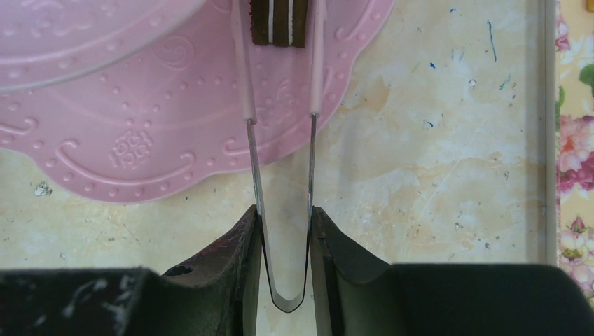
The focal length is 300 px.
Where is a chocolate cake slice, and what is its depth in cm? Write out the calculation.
Pixel: (279, 15)
Edge pixels: (251, 24), (305, 24)
Apparent size = 305 - 251 = 54 px
Real size ~ 3.0 cm
Distance = focal length * real size / apparent size = 300 * 3.0 / 54 = 16.7 cm
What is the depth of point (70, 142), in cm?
16.1
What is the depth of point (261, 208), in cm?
16.7
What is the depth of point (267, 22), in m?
0.165
